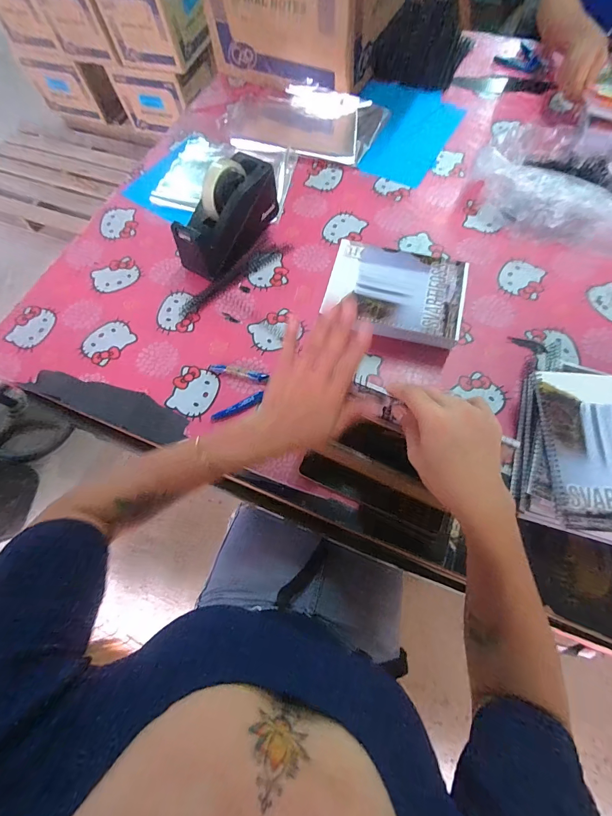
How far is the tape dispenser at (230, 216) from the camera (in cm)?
58.4
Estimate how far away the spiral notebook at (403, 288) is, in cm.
52.8
